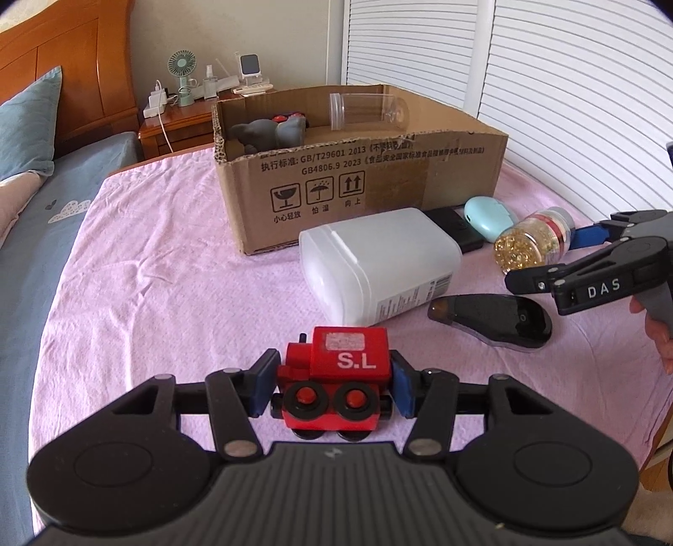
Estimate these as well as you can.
- Where in the image do you see a pink cover, and how far from the camera (in inches)? If something is missing from the image, reply None.
- column 168, row 273, 8 inches
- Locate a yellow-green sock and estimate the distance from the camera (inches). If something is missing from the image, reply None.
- None
